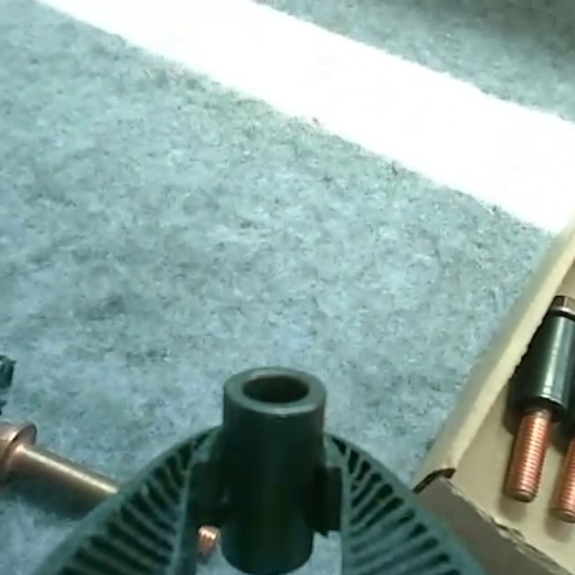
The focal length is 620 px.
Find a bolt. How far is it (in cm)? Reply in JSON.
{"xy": [542, 384], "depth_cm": 20.7}
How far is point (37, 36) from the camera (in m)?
0.28
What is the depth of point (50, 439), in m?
0.20
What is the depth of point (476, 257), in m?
0.25
